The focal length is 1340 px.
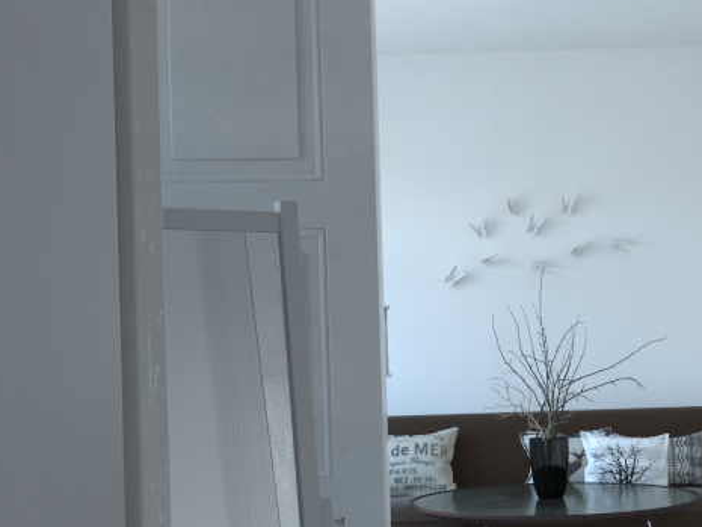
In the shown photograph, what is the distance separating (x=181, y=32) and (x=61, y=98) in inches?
112

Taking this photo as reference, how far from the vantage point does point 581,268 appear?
7.27 meters

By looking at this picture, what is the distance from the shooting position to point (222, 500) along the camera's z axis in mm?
2533

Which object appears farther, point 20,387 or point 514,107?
point 514,107

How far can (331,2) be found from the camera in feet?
10.8

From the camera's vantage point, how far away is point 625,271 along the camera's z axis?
286 inches

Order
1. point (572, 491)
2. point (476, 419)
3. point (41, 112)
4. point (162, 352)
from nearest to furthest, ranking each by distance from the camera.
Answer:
1. point (41, 112)
2. point (162, 352)
3. point (572, 491)
4. point (476, 419)

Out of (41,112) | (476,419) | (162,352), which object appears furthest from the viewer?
(476,419)

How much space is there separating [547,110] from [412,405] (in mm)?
1775

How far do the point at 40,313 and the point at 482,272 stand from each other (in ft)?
22.7

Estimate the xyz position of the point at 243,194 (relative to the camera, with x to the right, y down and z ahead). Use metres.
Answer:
(-0.25, -0.16, 3.24)

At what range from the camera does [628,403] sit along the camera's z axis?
721 cm

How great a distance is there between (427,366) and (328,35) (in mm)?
4181

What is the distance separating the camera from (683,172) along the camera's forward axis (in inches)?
286

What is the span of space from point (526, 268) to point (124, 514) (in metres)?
6.85

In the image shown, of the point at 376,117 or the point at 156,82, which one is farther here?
the point at 376,117

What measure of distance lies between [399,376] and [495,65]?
179 centimetres

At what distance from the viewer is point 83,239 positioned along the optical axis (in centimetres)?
48

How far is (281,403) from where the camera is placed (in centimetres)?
263

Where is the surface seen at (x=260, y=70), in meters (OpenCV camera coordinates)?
(-0.21, -0.46, 3.27)

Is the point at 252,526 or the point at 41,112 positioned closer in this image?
the point at 41,112

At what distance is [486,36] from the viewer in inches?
278

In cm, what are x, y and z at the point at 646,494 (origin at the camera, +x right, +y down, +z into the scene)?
(133, 104, 593)
